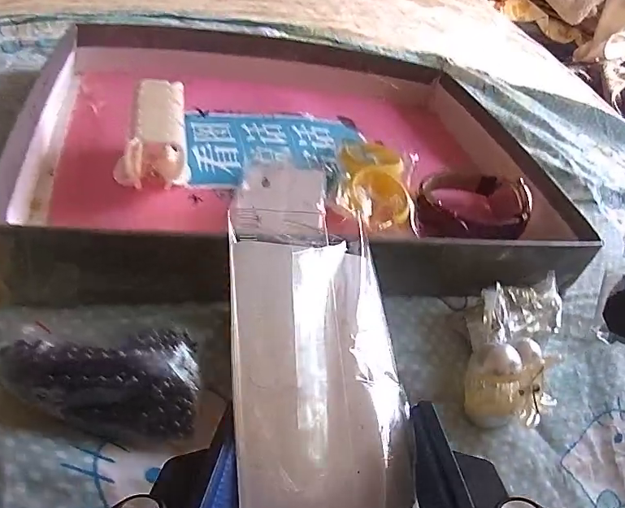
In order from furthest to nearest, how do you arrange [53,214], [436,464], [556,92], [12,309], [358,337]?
1. [556,92]
2. [53,214]
3. [12,309]
4. [358,337]
5. [436,464]

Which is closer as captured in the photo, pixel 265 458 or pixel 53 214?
pixel 265 458

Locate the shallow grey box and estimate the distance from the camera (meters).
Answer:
(133, 266), 0.172 meters

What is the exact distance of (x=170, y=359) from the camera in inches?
6.23

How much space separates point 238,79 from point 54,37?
166 mm

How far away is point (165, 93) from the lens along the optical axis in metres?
0.23

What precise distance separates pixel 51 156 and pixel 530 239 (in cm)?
29.1

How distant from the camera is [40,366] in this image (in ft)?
0.45

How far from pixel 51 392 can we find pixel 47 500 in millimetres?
36

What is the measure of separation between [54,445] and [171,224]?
0.11m

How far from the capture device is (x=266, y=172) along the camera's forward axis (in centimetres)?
24.9

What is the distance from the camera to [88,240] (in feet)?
0.52

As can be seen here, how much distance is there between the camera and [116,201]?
22.5cm

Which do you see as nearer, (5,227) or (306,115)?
(5,227)

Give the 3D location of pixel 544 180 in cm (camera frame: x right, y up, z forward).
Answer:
(15.0, 5.0, 29.9)

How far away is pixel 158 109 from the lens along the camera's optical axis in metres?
0.22

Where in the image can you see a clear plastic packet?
[307,365]

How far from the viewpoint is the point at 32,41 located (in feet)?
1.10

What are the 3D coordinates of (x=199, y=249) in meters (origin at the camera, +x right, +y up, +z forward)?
(-0.040, 0.002, 0.173)
